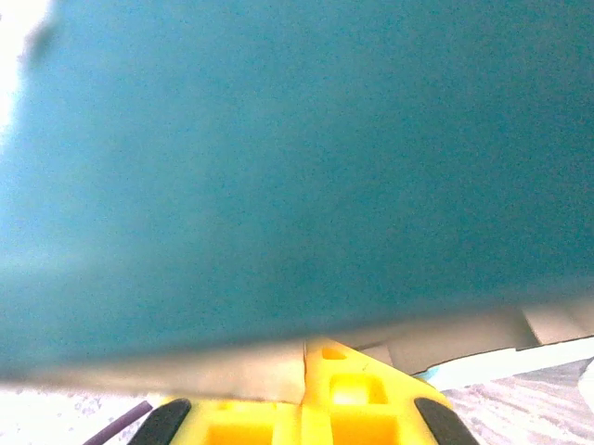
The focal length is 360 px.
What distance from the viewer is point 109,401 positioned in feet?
2.205

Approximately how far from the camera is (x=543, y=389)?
0.208m

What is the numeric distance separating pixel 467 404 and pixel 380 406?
0.268 meters

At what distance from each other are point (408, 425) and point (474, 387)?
0.252 m

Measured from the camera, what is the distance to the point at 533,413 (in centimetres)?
21.8

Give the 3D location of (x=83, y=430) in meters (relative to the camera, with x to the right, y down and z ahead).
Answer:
(-0.384, 0.373, 0.643)

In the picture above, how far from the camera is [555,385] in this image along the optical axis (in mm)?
200

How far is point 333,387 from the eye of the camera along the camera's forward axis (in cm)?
7.1

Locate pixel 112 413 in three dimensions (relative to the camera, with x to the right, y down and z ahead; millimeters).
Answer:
(-343, 352, 664)

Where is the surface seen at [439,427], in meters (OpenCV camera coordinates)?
(0.022, 0.031, 0.055)

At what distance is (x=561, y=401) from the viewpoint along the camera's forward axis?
198mm

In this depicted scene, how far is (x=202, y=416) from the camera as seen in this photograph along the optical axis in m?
0.059

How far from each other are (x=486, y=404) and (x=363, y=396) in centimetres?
23.9

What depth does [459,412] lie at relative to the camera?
0.287 metres

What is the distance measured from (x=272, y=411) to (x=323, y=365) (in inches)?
0.73

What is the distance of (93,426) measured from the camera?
2.126ft
